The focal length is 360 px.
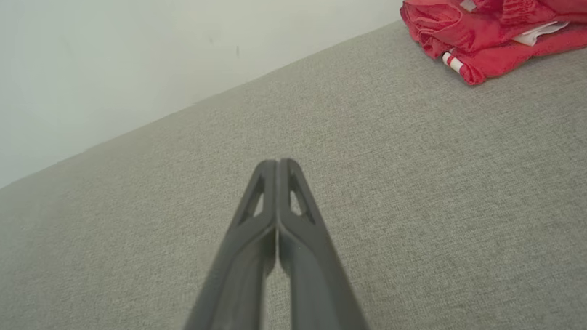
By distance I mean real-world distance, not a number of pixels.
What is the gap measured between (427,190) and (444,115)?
69mm

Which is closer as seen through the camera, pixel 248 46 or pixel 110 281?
pixel 110 281

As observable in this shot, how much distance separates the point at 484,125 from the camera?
23.3cm

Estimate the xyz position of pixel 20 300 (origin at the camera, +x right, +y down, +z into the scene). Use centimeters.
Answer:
(-22.6, 11.3, 28.7)

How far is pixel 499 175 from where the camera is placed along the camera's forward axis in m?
0.20

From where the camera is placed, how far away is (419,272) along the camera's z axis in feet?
0.59

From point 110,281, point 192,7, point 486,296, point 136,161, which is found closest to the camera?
point 486,296

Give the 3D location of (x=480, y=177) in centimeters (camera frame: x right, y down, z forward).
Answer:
(10.8, 0.7, 20.6)

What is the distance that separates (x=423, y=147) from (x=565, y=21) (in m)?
0.15

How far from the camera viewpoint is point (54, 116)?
2.244 feet

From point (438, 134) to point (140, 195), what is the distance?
0.26 meters

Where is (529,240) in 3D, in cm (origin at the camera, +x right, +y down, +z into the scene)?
(11.5, 3.7, 17.2)

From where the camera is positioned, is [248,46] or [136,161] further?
[248,46]

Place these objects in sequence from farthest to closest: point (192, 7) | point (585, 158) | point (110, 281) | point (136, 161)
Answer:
point (192, 7), point (136, 161), point (110, 281), point (585, 158)

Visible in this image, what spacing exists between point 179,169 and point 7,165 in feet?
2.15

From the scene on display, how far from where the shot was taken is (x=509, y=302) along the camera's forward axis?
6.19 inches

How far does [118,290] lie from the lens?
25.1 centimetres

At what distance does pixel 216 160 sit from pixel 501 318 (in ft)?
0.81

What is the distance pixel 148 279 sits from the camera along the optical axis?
0.810 feet

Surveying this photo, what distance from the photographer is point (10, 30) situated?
1.938ft

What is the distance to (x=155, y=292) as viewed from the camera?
23.6 cm

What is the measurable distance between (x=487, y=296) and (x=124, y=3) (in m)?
0.64

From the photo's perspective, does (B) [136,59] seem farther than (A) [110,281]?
Yes
